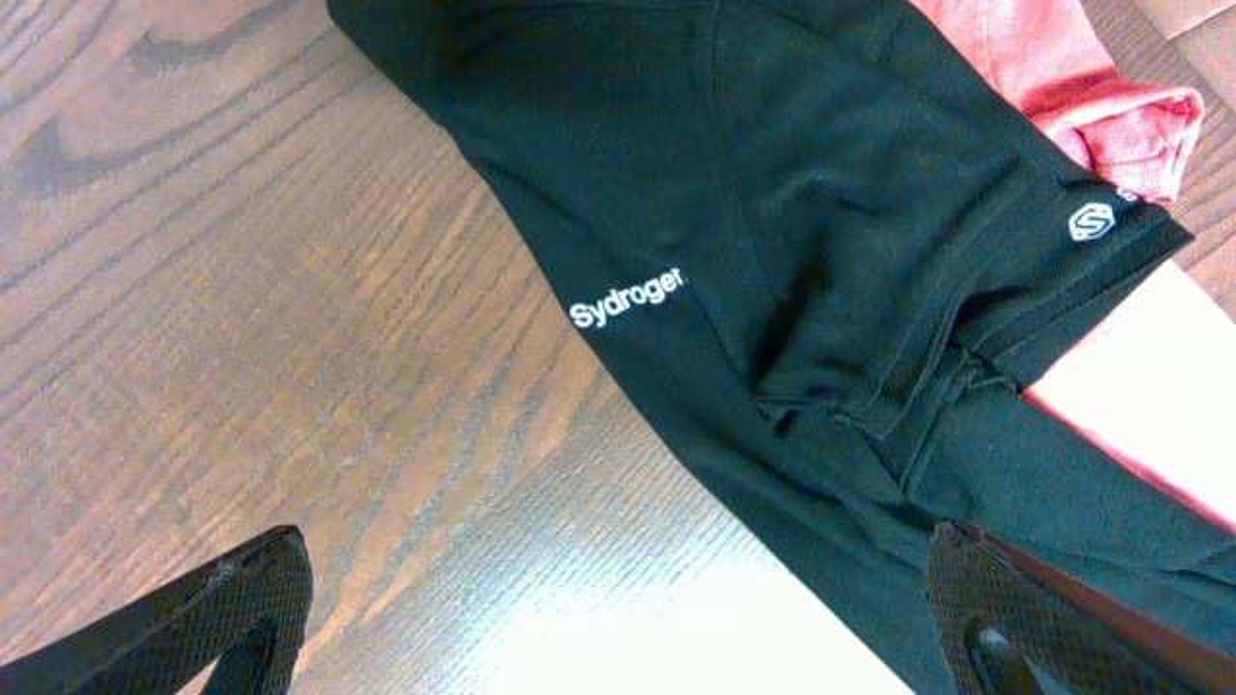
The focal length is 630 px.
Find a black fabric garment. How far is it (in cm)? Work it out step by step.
Position in the image: (800, 215)
Edge pixels: (668, 443), (1003, 103)
Size in the image = √((1003 - 668)² + (443 - 103)²) = 477 px
Actual size ≈ 22.2 cm
Distance from the camera = focal length × actual size / size in the image = 630 × 22.2 / 477 = 29.3 cm
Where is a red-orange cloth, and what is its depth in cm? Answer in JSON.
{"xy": [1117, 122], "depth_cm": 28.9}
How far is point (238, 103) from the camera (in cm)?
30.6
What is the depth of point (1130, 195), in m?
0.29
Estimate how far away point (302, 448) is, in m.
0.31
